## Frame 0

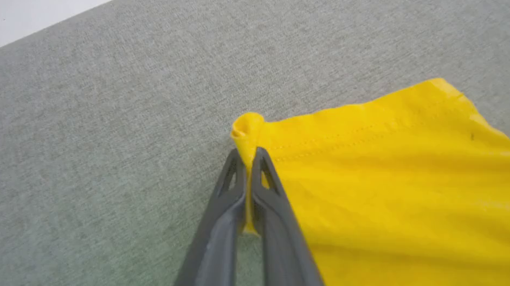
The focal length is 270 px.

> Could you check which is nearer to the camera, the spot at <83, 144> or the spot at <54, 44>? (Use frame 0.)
The spot at <83, 144>.
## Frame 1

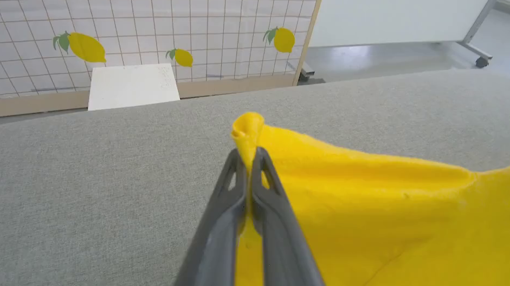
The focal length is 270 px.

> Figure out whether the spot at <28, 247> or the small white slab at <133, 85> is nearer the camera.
The spot at <28, 247>.
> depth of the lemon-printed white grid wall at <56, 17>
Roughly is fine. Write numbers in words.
Fifty-nine centimetres.
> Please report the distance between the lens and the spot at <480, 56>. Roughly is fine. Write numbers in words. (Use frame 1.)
One hundred forty-five centimetres.
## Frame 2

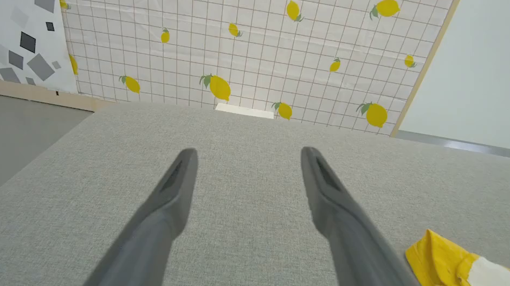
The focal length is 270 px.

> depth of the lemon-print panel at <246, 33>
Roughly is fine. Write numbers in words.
Eighty-six centimetres.
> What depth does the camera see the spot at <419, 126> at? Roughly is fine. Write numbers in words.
One hundred twenty-one centimetres.
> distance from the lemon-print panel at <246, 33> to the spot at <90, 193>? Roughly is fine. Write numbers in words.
Seventy-three centimetres.
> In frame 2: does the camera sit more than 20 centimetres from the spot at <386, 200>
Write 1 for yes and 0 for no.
1
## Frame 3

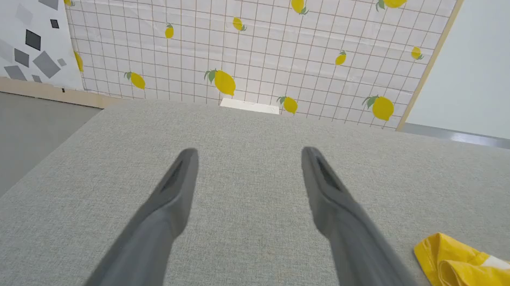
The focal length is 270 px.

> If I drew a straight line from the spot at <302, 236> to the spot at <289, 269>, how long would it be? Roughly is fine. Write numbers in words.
Four centimetres.
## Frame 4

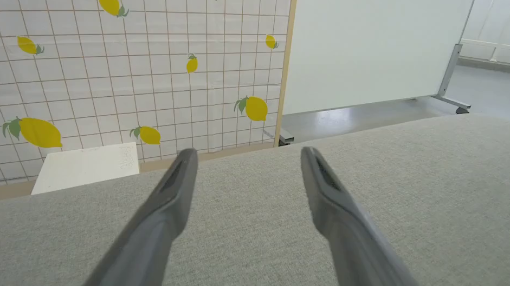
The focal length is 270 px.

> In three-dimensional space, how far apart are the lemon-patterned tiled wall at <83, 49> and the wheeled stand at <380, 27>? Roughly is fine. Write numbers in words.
One hundred fourteen centimetres.
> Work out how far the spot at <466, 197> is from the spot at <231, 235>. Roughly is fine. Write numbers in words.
Twenty-three centimetres.
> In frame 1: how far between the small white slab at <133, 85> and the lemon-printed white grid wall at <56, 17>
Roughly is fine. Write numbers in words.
Twenty-three centimetres.
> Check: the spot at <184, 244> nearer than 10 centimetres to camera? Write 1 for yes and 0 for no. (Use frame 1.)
0
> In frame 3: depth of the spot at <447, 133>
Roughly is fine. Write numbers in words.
One hundred twenty-one centimetres.
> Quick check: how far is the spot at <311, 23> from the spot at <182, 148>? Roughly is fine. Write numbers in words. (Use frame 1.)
Seventy-six centimetres.
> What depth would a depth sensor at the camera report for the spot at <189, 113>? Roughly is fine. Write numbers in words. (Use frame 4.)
Seventy-six centimetres.
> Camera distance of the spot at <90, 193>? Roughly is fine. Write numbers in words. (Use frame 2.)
Twenty-eight centimetres.
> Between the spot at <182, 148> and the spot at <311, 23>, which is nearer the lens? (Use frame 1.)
The spot at <182, 148>.
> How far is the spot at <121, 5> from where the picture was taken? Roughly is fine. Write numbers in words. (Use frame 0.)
Fourteen centimetres.
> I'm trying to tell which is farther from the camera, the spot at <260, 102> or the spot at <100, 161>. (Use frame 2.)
The spot at <260, 102>.
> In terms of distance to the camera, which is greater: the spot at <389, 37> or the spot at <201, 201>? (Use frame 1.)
The spot at <389, 37>.
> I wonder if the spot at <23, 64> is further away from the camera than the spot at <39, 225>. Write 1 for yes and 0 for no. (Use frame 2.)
1
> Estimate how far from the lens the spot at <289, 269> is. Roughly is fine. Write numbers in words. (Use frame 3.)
Twenty-four centimetres.
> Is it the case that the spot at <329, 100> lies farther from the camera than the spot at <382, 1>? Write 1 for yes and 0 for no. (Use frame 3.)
1
